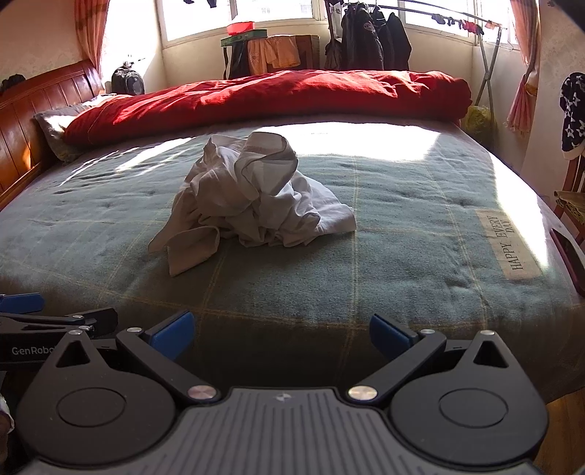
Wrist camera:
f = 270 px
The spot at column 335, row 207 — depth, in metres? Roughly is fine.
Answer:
The camera is 0.37 m from the spot at column 335, row 207.
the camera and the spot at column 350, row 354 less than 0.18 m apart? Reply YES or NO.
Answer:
NO
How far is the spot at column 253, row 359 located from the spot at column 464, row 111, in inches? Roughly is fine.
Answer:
Roughly 44 in in a straight line.
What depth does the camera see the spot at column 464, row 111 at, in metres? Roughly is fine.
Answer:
About 0.78 m from the camera.
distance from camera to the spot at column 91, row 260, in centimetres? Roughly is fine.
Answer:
It's roughly 36 cm from the lens.
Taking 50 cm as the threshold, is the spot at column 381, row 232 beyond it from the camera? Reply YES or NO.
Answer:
NO
